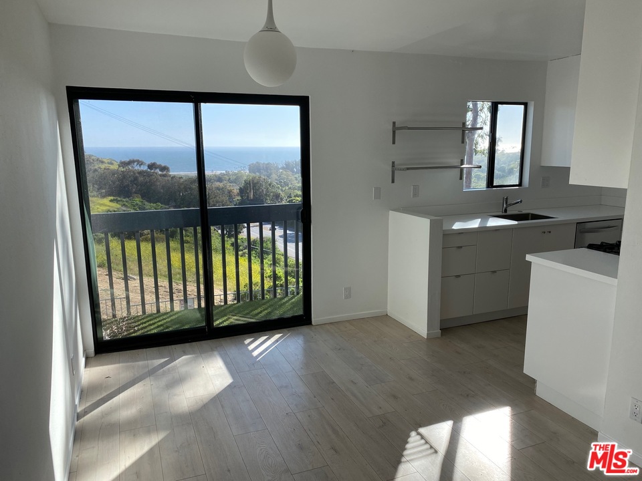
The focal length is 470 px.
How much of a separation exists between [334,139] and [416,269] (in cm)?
134

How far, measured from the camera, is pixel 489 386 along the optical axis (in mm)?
3189

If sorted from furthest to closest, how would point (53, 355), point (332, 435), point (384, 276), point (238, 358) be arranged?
1. point (384, 276)
2. point (238, 358)
3. point (332, 435)
4. point (53, 355)

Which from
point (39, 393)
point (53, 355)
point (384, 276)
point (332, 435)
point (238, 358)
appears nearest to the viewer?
point (39, 393)

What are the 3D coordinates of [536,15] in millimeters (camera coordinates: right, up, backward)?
(1415, 1476, -3104)

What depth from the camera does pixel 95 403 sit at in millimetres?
3035

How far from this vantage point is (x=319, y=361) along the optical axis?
3.61 meters

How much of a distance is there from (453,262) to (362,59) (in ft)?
6.31

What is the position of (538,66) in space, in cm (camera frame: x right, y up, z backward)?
(222, 178, -482)

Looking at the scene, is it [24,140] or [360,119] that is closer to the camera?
[24,140]

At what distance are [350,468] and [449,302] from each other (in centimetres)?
210

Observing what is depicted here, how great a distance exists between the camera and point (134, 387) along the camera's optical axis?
3.23 m

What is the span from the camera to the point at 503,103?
4840mm

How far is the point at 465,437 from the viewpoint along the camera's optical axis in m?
2.63

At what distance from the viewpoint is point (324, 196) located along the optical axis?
418 cm

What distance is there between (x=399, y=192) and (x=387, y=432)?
235 centimetres

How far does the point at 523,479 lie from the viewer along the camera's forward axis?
90.1 inches

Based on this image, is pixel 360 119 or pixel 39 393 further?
pixel 360 119

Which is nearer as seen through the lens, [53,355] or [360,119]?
[53,355]

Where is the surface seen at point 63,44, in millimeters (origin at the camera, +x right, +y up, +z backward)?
(-1774, 1354, -3264)

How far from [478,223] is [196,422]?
9.39 ft

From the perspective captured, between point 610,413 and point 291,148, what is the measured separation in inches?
116

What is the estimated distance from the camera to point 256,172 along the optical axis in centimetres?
402
